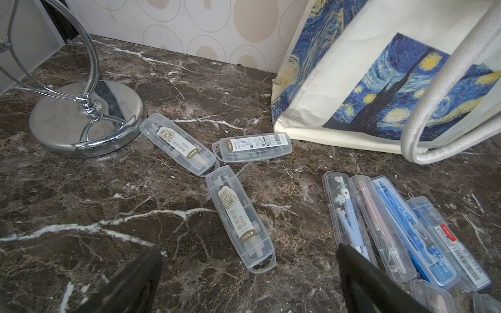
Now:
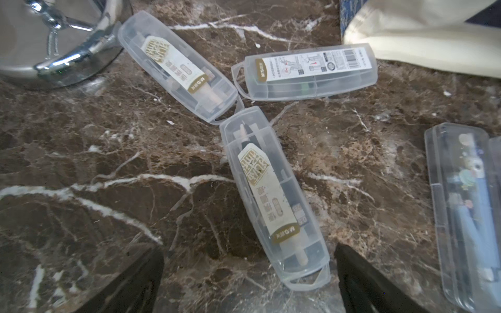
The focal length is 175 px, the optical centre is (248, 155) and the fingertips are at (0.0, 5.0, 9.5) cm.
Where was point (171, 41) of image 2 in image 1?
[175, 129]
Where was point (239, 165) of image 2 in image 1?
[219, 198]
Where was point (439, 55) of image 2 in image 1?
[324, 137]
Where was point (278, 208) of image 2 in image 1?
[243, 221]
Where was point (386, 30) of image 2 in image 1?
[293, 126]
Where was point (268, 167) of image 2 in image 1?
[236, 198]
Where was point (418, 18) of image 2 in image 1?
[303, 123]
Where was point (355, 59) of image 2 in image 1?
[279, 140]
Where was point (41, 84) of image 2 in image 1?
[79, 155]
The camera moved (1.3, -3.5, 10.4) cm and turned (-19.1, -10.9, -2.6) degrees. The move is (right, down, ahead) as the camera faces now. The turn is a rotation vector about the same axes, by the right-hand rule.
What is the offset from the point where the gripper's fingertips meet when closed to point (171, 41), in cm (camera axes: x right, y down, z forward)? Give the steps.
In image 1: (175, 129)
Lens distortion: small
Corrected for the turn = (175, 129) rotated by (19.1, 10.9, 2.6) degrees = (209, 64)
Disparity in x = 209 - 171 = 38 px
Pixels from centre = 209 - 248 = -39 px
Depth = (focal length × move right - pixels from centre × move ahead) / disparity = (175 × 1.3 - (-39) × 10.4) / 38 = (227.5 - (-405.6)) / 38 = 633.1 / 38 = 16.7 cm
Right of the camera ≈ -7.4 cm
Down from the camera ≈ -10.2 cm
From the fingertips = (right, down, depth) - fingertips = (-7.4, -10.2, 16.7) - (0.0, 5.0, 9.5) = (-7.4, -15.2, 7.2) cm
Would closing now pinch that exact spot? no
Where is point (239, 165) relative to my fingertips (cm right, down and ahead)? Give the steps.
In image 1: (219, 198)
Lens distortion: small, but non-square pixels can throw off triangulation
Depth ≈ 14.1 cm
Right of the camera = (x - centre x) × depth / focal length = (239 - 248) × 14.1 / 175 = -0.7 cm
Down from the camera = (y - centre y) × depth / focal length = (165 - 155) × 14.1 / 175 = 0.8 cm
From the fingertips = (right, down, depth) - fingertips = (-0.7, 0.8, 14.1) - (0.0, 5.0, 9.5) = (-0.7, -4.2, 4.6) cm
Would closing now pinch that exact spot? no
